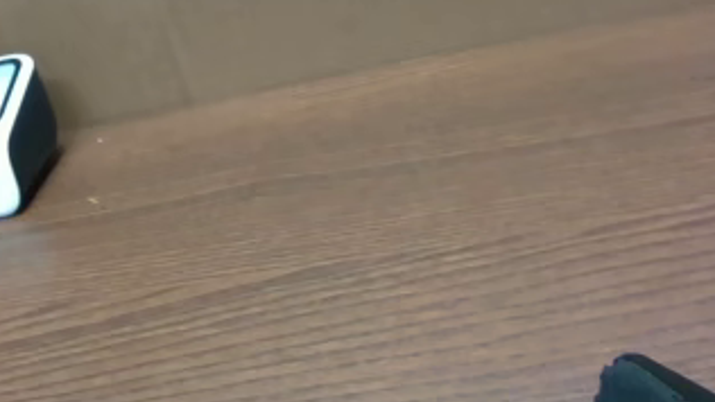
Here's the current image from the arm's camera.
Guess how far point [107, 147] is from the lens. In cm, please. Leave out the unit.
59.9
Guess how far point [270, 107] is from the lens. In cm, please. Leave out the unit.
59.9
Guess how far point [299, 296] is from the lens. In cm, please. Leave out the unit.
39.6
